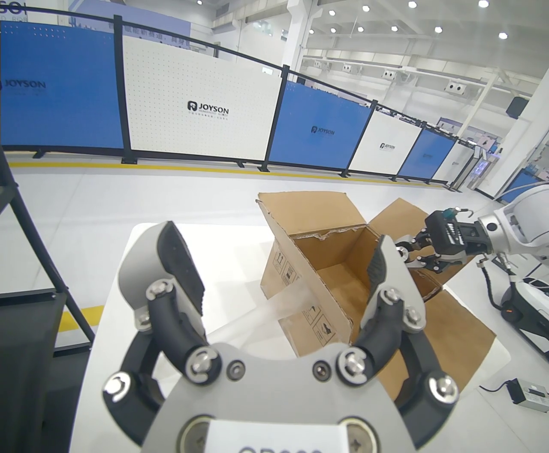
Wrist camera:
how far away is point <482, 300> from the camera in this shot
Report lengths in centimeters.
About 168.9 centimeters
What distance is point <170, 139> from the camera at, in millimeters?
About 2074 millimeters
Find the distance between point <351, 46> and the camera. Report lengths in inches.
About 179.6 inches
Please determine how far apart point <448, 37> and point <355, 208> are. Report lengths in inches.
About 287.2 inches
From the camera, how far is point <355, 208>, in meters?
About 0.604 meters
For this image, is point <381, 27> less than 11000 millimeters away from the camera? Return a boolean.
True
